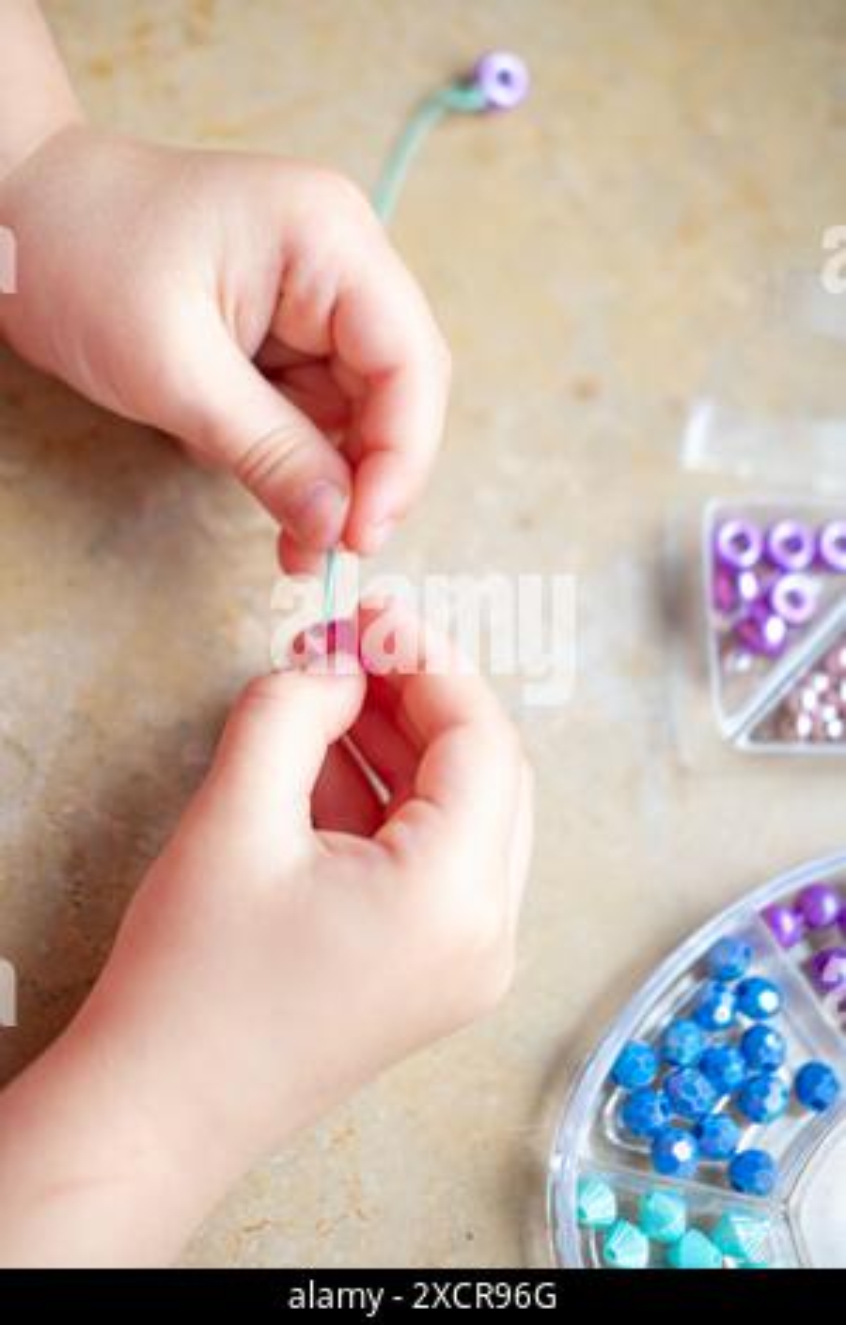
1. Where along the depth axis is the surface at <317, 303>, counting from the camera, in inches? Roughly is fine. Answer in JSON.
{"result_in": 15}
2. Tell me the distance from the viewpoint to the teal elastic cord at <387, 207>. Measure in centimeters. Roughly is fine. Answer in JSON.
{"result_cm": 41}
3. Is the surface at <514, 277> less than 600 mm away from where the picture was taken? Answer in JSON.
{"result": true}
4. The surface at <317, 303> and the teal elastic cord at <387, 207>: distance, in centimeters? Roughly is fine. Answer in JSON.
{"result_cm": 4}
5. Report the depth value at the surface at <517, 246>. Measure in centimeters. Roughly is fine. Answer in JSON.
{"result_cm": 42}
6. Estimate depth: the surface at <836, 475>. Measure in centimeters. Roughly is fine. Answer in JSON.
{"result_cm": 42}
